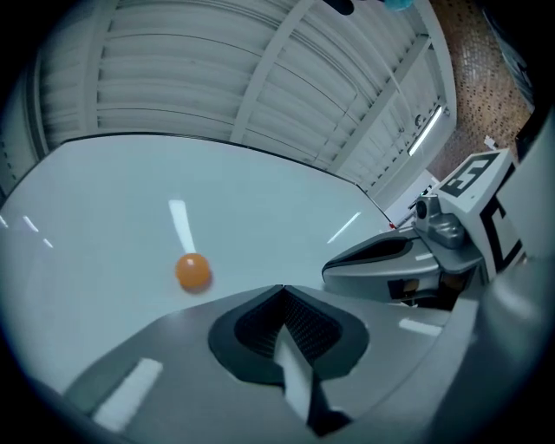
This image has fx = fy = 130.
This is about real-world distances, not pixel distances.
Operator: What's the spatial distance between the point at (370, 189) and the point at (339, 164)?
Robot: About 153.3 centimeters.
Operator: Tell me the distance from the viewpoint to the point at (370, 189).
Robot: About 271.4 centimeters.
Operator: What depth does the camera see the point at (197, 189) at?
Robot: About 16.6 centimeters.
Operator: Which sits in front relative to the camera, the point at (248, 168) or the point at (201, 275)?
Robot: The point at (201, 275).
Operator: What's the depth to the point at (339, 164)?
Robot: About 180.4 centimeters.
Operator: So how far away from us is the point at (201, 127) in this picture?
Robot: About 104.7 centimeters.
